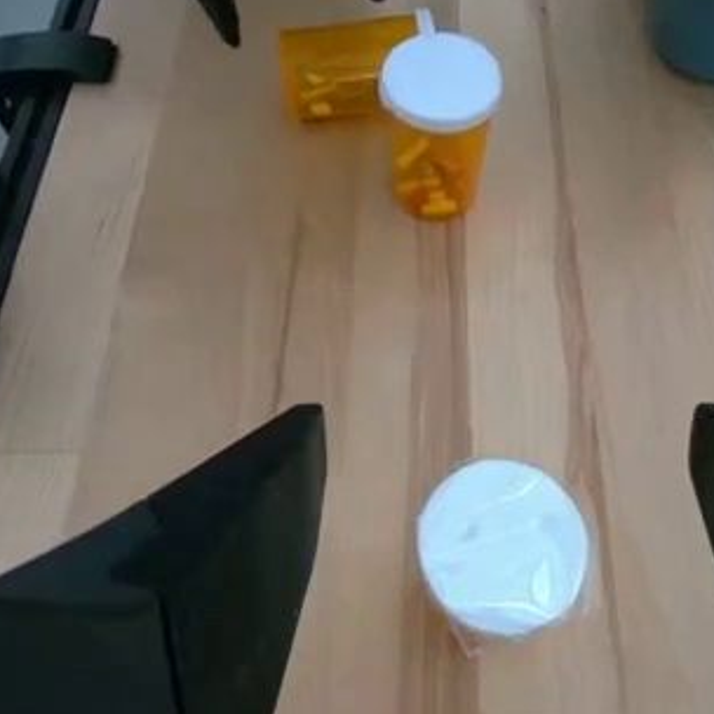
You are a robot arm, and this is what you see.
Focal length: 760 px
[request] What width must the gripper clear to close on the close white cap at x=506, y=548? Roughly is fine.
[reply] ~4 cm
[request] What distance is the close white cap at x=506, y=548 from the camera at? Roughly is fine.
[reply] ~20 cm
